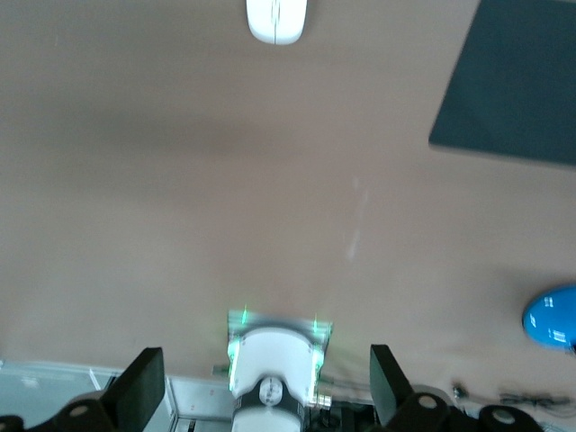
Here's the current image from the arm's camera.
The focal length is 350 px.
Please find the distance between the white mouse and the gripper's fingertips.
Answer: About 31.7 centimeters.
